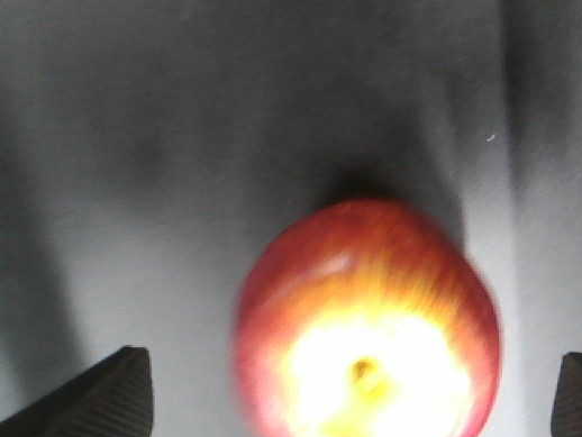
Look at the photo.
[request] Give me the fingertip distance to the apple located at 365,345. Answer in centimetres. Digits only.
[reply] 2
